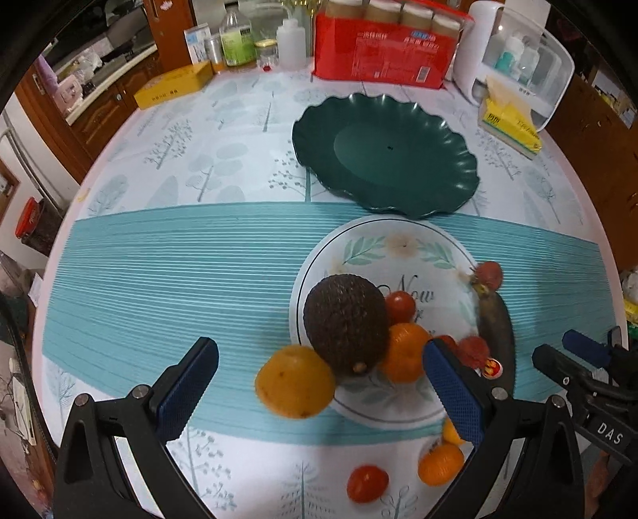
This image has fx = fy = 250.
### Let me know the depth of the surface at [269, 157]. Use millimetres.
279 millimetres from the camera.

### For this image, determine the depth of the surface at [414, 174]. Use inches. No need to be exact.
Approximately 10 inches.

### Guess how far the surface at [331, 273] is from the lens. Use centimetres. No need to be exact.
The surface at [331, 273] sits about 22 centimetres away.

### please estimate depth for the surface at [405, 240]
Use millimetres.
The depth is 234 millimetres.

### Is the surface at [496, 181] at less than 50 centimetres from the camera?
Yes.

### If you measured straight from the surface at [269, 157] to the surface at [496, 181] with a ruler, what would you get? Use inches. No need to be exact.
Around 13 inches, point to point.

